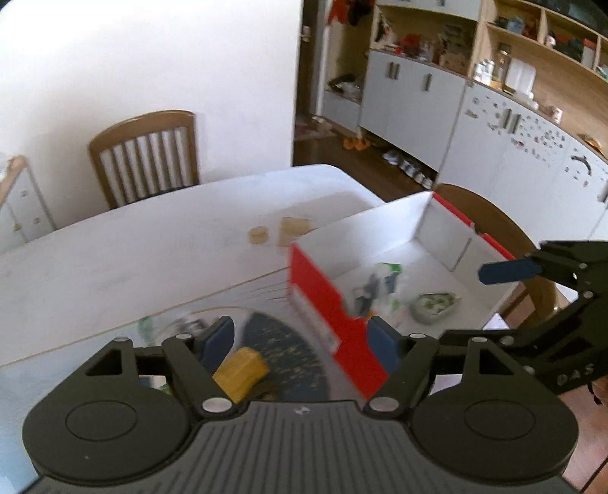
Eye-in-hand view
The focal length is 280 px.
**Please verify whether the lens is less than 30 cm from the round blue mat at pixel [289, 342]. Answer yes or no.**
no

**Out of the wooden chair at pixel [144, 156] and the yellow box at pixel [241, 369], which is closer in?**
the yellow box

**Of the pale green tape dispenser at pixel [433, 304] and the white table at pixel [152, 236], which one is farther from the camera?**
the white table

**Distance from camera: which is greater, point [144, 184] or the red box at pixel [327, 304]?**
point [144, 184]

**Say the depth of point [96, 241]. (in cm)**
45.1 cm

**Can you estimate how far the red box at pixel [327, 304] is from the white table at pixel [152, 236] (cm)?**
35.6 cm

